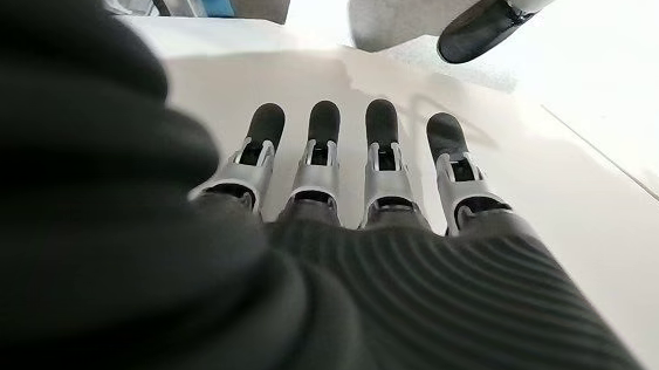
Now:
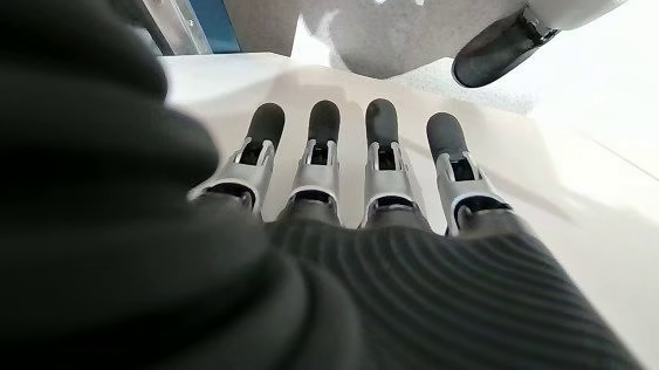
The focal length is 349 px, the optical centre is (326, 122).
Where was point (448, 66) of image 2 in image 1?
[434, 41]
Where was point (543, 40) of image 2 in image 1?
[522, 19]
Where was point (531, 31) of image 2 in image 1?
[511, 10]
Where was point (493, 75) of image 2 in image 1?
[475, 52]
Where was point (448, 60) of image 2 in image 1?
[434, 36]
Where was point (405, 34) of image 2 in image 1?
[395, 9]
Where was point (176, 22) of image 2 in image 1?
out of view
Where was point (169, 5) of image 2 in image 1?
out of view
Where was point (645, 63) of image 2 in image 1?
[618, 49]
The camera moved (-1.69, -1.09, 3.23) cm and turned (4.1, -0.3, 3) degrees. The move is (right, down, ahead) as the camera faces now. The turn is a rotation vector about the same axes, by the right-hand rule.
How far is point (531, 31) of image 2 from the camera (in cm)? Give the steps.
Match in image 1: (511, 10)
Lens distortion: small
With the camera's turn undone = (511, 10) rotated by (-4.1, 0.3, -3) degrees = (504, 27)
Parallax in x = 504 − 531 = -27 px
Pixels from centre = 504 − 326 = 178 px
Depth = (focal length × move right − pixels from centre × move ahead) ÷ parallax = (349 × (-1.69) − 178 × 3.23) ÷ (-27) = (-589.81 − 574.94) ÷ (-27) = -1164.75 ÷ (-27) = 43.1 cm
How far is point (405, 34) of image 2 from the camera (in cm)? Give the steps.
Match in image 1: (395, 9)
Lens distortion: small
With the camera's turn undone = (395, 9) rotated by (-4.1, 0.3, -3) degrees = (390, 33)
Parallax in x = 390 − 405 = -15 px
Pixels from centre = 390 − 326 = 64 px
Depth = (focal length × move right − pixels from centre × move ahead) ÷ parallax = (349 × (-1.69) − 64 × 3.23) ÷ (-15) = (-589.81 − 206.72) ÷ (-15) = -796.53 ÷ (-15) = 53.1 cm
